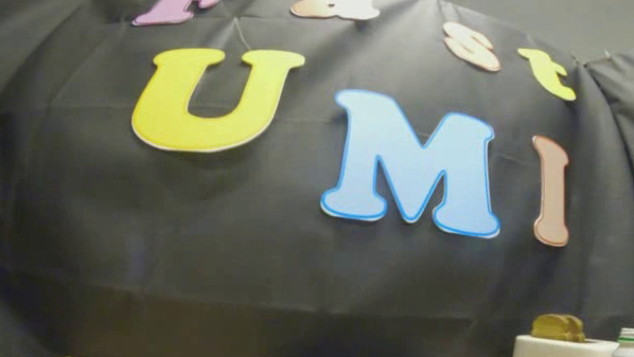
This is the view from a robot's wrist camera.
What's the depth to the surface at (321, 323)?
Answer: Somewhere near 0.524 m.
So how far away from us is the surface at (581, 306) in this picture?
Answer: Close to 0.580 m.
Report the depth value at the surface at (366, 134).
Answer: Close to 0.677 m.
